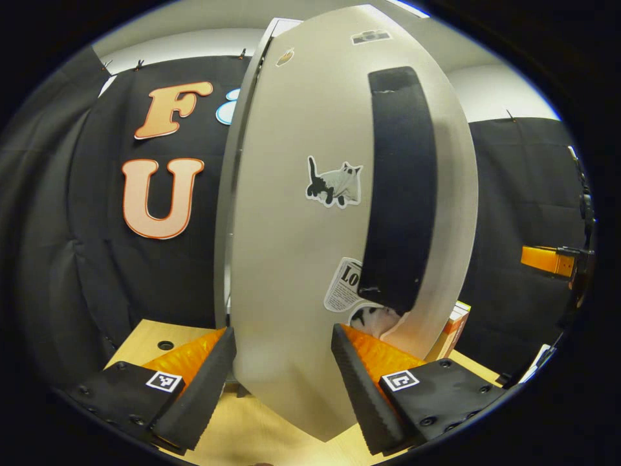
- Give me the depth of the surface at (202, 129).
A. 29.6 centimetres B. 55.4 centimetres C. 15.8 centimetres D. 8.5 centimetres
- B. 55.4 centimetres
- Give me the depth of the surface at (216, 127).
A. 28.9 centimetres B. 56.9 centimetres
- B. 56.9 centimetres
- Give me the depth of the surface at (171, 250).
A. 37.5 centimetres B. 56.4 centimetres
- B. 56.4 centimetres
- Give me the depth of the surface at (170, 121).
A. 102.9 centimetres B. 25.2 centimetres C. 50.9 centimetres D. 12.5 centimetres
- C. 50.9 centimetres
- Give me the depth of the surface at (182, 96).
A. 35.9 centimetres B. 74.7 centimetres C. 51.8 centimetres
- C. 51.8 centimetres
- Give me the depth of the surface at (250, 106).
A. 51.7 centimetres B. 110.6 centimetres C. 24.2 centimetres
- C. 24.2 centimetres
